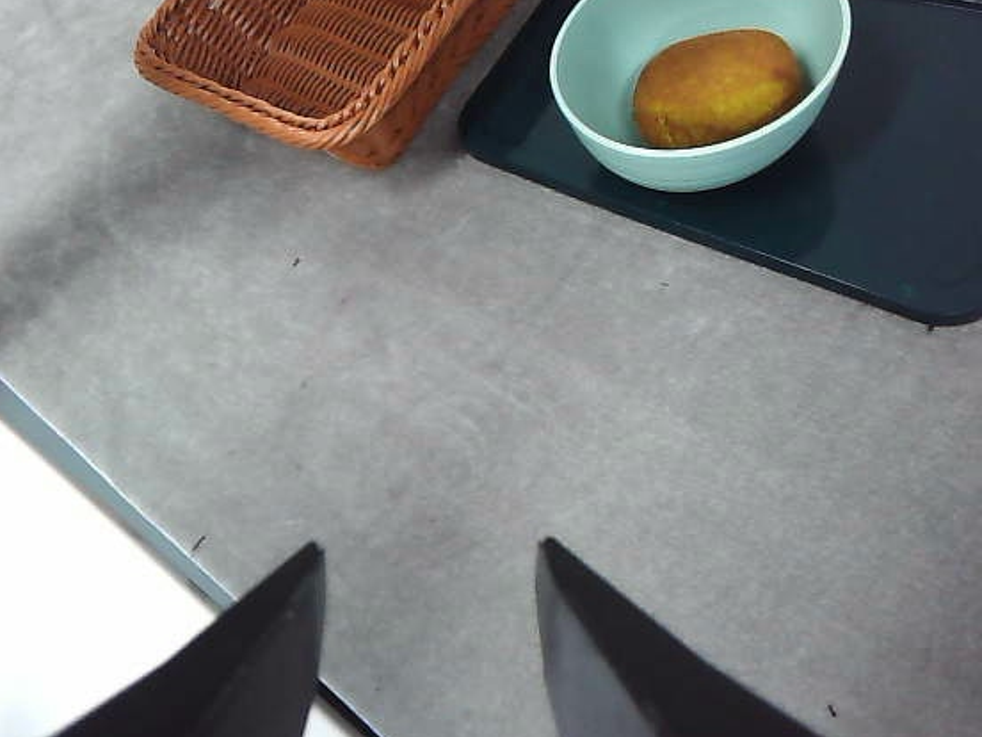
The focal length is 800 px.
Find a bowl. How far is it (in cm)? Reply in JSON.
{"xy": [609, 77], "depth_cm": 38.9}
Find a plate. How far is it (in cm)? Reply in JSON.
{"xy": [893, 216], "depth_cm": 33.5}
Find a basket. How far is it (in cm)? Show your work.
Position in the image: (326, 38)
Opposite edges: (134, 58), (470, 58)
Size in the image = 470 - 134 = 336 px
Real size ≈ 19.5 cm
Depth = focal length * real size / size in the image = 800 * 19.5 / 336 = 46.4 cm
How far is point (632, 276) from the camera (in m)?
0.370
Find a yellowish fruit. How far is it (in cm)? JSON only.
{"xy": [723, 88], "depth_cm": 33.8}
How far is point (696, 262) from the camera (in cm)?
36.2
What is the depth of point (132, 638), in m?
0.377
